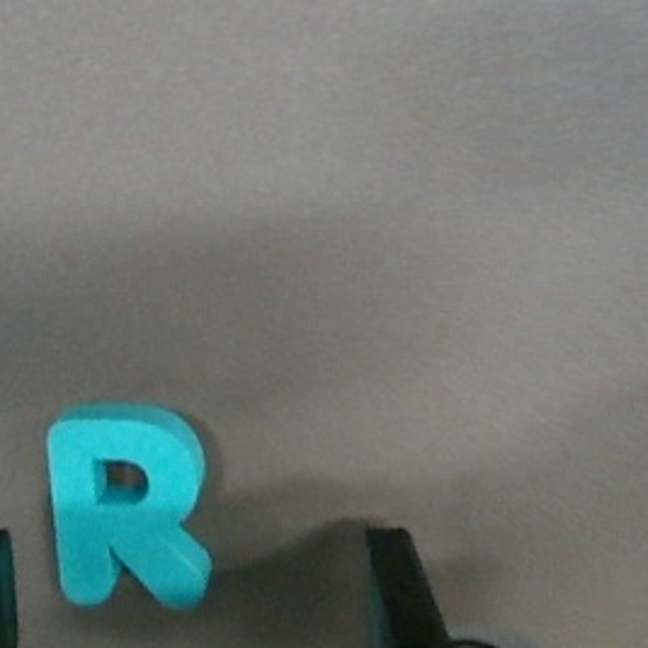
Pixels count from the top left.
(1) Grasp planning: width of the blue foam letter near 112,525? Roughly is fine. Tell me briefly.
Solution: About 24 mm.
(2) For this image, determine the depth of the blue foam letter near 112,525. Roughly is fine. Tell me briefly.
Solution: 158 mm from the camera.
